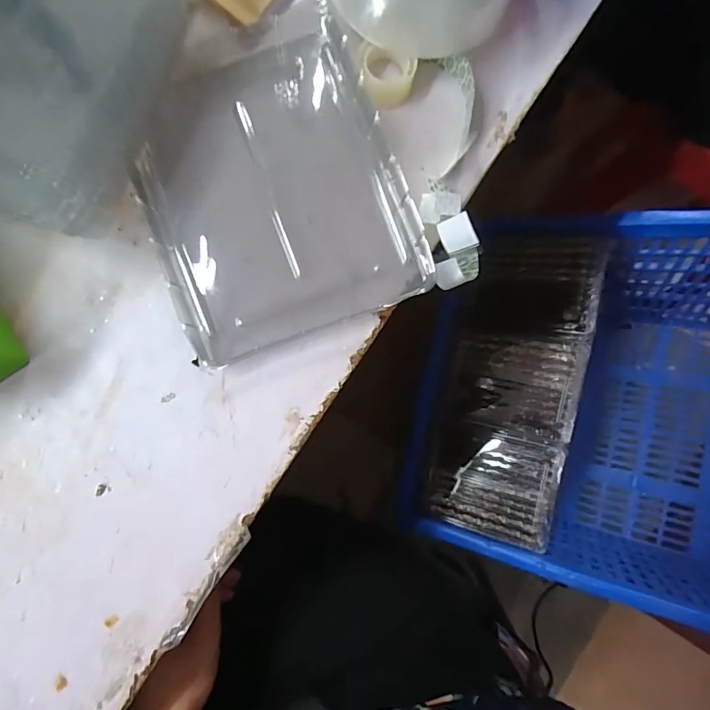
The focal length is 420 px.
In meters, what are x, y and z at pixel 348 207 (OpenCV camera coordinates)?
(-0.004, -0.090, 0.264)

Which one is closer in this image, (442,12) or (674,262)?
(442,12)

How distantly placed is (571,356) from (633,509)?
0.442 metres

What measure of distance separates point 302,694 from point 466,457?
362 millimetres

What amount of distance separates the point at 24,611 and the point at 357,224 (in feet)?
0.992

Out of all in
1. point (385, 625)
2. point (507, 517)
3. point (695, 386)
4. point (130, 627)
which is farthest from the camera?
point (695, 386)

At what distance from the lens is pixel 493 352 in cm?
61.3

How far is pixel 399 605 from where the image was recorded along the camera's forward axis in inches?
16.02

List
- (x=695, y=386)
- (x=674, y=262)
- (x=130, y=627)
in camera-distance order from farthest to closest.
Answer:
1. (x=695, y=386)
2. (x=674, y=262)
3. (x=130, y=627)

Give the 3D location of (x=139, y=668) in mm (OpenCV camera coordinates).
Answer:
(-127, 184, 236)

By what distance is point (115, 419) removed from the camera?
0.251 m

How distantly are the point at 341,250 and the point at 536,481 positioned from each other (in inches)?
17.79

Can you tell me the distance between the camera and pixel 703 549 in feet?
2.481

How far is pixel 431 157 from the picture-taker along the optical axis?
275 mm

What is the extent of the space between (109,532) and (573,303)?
566mm

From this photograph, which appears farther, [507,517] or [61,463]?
[507,517]

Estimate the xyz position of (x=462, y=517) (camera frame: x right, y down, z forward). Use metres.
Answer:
(0.149, 0.228, 0.586)

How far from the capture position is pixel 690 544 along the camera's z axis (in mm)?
763

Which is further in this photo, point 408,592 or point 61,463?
point 408,592

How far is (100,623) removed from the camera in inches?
9.39

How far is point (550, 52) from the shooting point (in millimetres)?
283

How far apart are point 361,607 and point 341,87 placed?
0.430 meters

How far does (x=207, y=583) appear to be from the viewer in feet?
0.797
